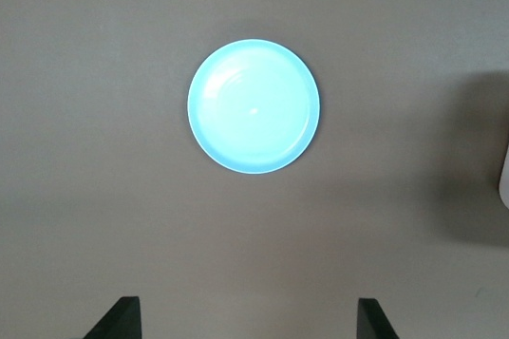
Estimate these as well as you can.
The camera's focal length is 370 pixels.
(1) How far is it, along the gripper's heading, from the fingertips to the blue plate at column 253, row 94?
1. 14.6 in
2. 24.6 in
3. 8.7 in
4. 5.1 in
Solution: 1
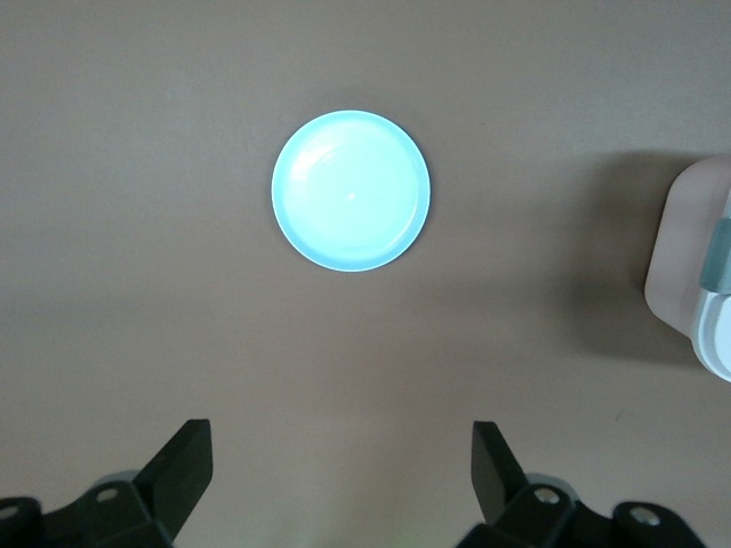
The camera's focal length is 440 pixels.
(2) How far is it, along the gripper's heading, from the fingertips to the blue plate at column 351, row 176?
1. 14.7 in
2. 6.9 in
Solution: 1
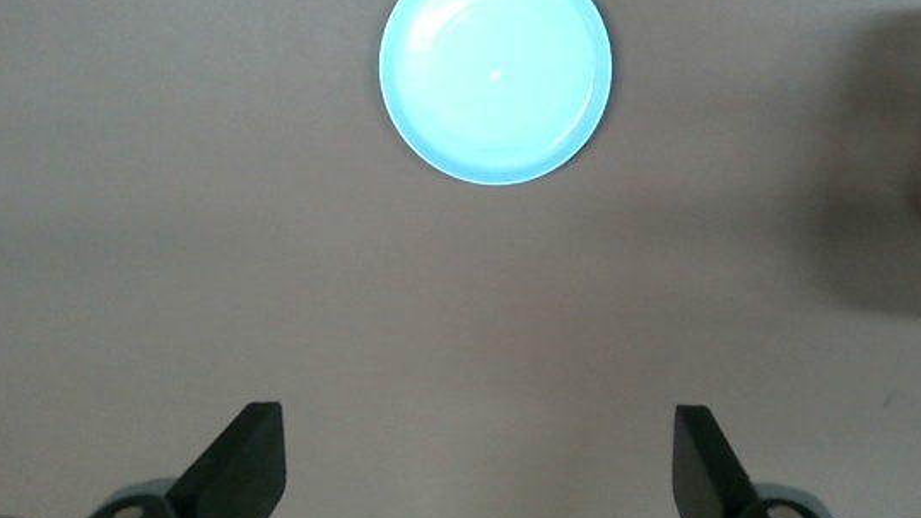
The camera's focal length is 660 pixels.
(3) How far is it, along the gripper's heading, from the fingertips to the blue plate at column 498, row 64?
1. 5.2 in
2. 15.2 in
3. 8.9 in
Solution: 2
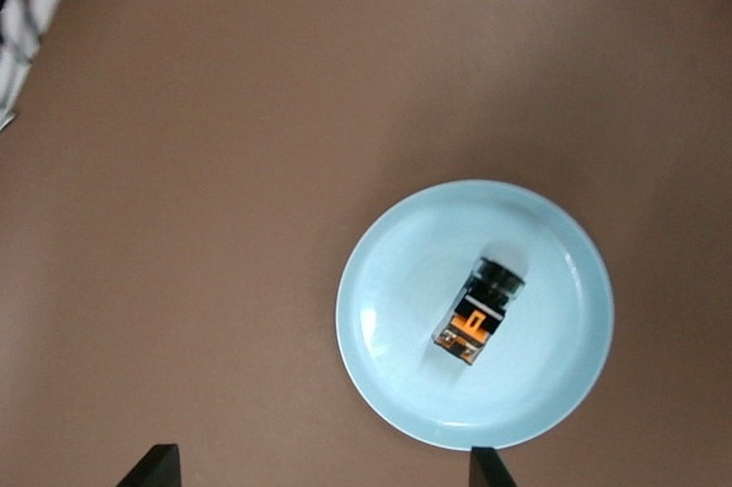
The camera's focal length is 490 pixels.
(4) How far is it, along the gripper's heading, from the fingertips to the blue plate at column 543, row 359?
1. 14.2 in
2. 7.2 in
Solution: 2
